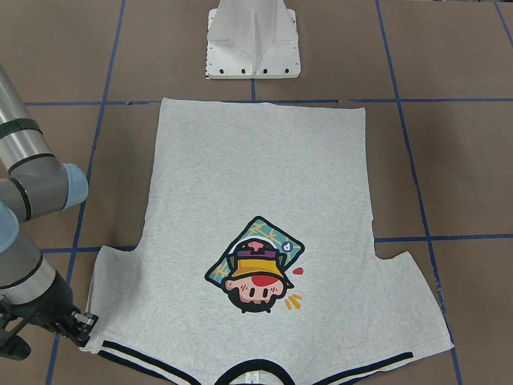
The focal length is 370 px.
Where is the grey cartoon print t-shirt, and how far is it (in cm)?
(255, 260), 81.5 cm
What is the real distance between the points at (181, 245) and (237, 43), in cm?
58.2
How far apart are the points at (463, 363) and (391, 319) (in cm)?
16.2
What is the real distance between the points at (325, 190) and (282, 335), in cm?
34.5
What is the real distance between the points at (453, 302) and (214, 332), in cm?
51.4
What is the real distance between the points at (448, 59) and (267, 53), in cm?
53.9
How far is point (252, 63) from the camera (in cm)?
101.1
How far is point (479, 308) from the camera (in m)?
0.796
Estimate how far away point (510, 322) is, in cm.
78.5
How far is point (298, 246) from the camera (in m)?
0.825
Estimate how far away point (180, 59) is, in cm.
105.8
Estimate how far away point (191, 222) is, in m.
0.844
